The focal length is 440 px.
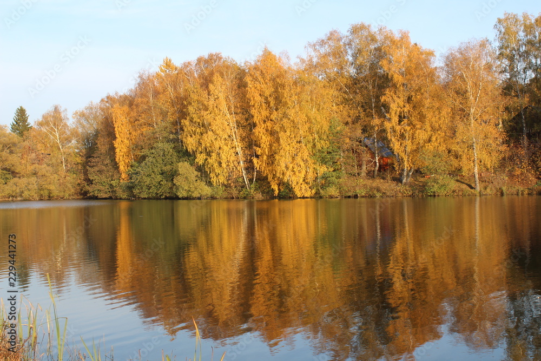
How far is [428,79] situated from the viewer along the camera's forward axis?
133 ft

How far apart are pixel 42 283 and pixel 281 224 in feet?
43.5

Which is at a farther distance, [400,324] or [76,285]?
[76,285]

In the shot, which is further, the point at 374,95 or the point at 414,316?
the point at 374,95

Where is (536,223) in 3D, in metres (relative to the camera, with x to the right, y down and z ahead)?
(12.63, 2.03, 20.88)

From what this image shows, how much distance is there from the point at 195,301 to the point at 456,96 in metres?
36.0

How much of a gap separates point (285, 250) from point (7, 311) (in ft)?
30.5

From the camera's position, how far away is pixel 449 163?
40.3 meters

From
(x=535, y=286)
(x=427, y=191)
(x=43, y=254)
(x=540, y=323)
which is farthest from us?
(x=427, y=191)

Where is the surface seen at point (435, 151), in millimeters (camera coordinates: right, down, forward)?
(15088, -2667, 40188)

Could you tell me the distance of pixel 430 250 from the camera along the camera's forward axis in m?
15.7

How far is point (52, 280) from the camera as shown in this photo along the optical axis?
13445 millimetres

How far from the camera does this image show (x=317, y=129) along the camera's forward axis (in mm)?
42156

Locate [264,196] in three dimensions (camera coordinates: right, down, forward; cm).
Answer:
(-58, 160, 4491)

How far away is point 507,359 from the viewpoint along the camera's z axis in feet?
24.6

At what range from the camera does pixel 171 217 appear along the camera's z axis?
99.1 feet

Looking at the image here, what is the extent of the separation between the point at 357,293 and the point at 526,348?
13.2 feet

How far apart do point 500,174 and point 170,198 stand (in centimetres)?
3486

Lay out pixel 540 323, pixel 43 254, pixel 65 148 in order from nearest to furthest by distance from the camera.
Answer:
pixel 540 323 → pixel 43 254 → pixel 65 148

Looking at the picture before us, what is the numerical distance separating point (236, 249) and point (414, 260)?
266 inches

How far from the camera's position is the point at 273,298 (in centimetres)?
1092

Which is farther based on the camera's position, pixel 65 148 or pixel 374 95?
pixel 65 148

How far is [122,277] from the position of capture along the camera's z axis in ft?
44.7
